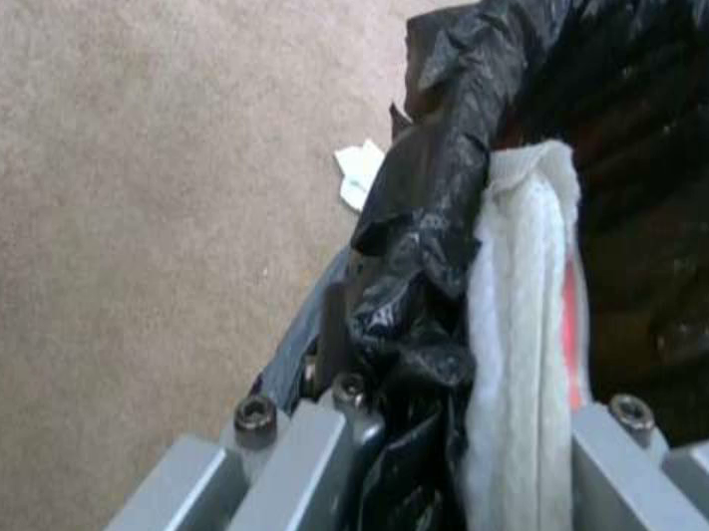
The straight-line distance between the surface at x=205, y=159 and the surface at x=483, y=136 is 527mm.
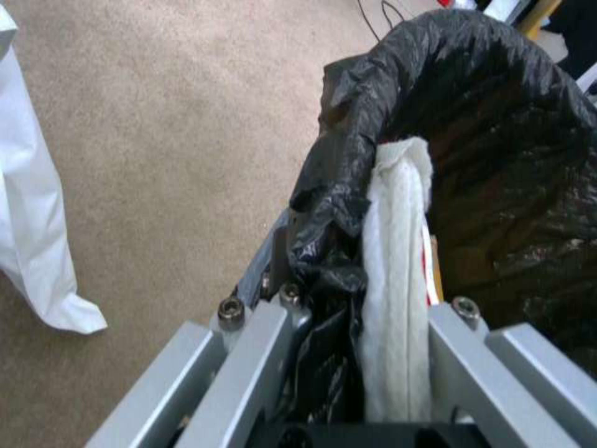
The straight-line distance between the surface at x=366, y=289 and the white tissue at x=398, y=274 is 10mm.
